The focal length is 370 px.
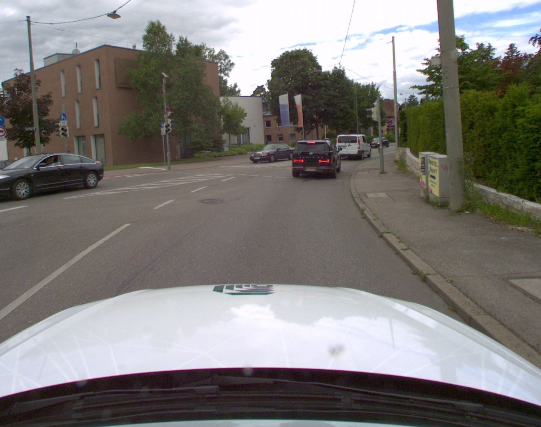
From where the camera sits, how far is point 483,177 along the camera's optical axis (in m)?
9.34

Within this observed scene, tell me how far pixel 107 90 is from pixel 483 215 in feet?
94.5

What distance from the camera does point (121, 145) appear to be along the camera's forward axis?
97.3 ft

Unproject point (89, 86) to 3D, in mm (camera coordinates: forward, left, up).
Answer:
(29155, 15744, 10716)

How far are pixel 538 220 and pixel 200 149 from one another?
31434 millimetres

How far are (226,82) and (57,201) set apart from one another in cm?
6138

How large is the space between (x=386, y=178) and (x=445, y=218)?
7.86 m

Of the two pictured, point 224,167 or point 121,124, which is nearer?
point 224,167

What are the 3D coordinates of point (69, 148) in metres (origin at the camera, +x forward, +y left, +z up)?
(32.82, 19.23, 5.97)

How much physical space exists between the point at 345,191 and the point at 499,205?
505 cm

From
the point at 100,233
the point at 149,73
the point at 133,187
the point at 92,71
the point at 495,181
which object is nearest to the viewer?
the point at 100,233

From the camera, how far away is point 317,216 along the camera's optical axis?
8250 millimetres

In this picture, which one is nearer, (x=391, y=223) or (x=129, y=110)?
(x=391, y=223)

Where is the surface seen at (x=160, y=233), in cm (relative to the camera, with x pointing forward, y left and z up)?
(662, 201, -34)

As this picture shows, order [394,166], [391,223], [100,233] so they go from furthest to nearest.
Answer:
[394,166]
[391,223]
[100,233]

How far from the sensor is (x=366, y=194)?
35.4 feet

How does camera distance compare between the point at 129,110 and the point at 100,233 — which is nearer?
the point at 100,233

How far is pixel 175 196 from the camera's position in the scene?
1115 cm

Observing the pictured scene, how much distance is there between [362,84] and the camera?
213 feet

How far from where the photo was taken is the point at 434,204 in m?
8.41

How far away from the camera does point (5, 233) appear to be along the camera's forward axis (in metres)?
6.64

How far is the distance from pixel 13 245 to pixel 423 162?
28.6ft

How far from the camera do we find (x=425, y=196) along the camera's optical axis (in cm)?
908
